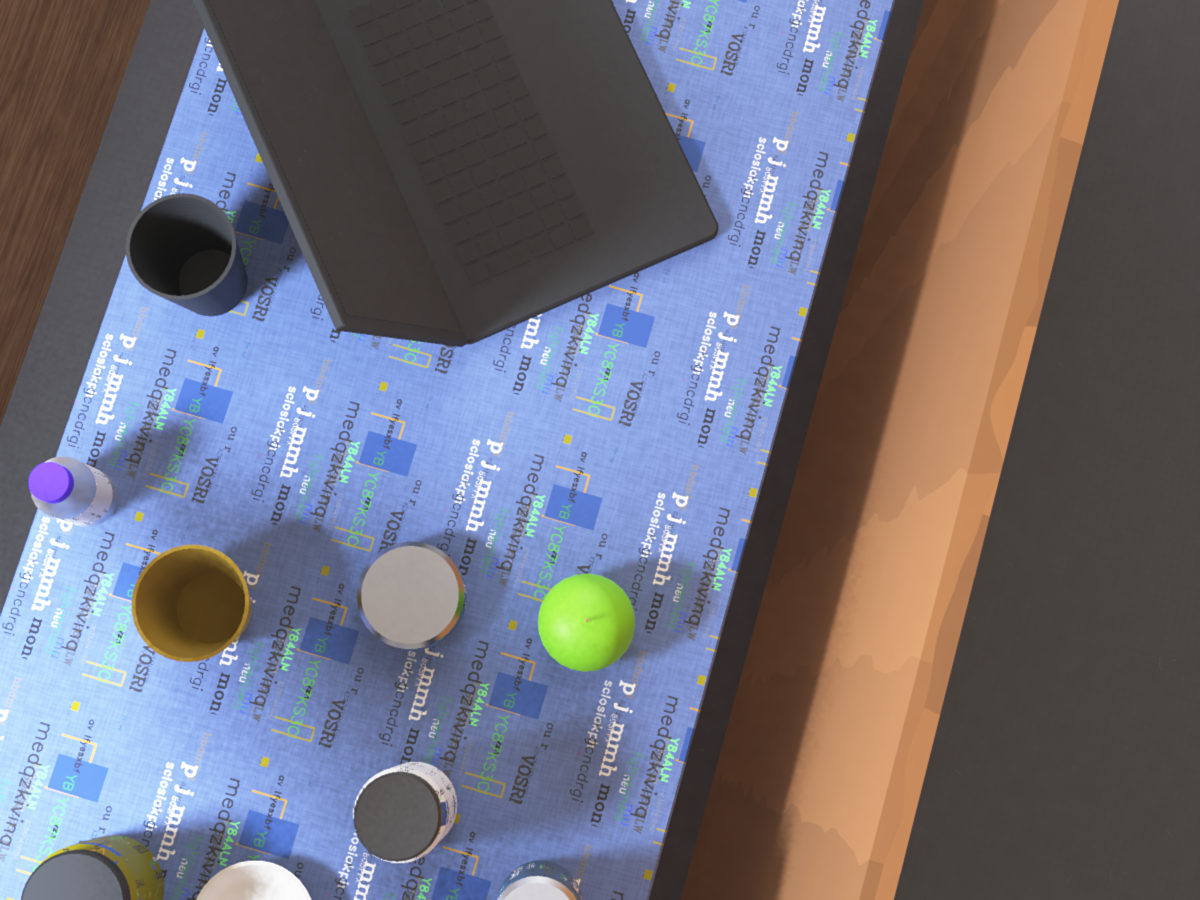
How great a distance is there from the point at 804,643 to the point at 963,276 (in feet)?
1.480

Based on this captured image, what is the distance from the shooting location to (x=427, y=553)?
125.9cm

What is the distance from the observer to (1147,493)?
2094mm

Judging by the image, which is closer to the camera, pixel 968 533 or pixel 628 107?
pixel 968 533

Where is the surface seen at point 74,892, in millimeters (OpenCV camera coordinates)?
(-380, 320, 1151)

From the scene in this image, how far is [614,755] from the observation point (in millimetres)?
1272

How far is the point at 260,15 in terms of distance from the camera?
4.025 ft

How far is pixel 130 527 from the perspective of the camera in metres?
1.294

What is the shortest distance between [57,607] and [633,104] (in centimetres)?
63.0

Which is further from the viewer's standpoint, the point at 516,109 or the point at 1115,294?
the point at 1115,294

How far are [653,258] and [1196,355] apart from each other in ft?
3.605

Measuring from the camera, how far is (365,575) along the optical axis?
1256mm

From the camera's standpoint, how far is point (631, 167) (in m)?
1.335

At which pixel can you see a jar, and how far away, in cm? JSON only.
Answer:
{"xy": [404, 811], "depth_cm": 113.8}

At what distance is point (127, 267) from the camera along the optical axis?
1.328m

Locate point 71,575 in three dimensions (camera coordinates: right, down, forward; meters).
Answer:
(-0.428, 0.102, 1.287)

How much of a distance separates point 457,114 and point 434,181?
0.061m

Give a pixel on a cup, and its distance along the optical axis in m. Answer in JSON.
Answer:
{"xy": [187, 254], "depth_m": 1.318}

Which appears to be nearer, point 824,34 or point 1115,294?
point 824,34
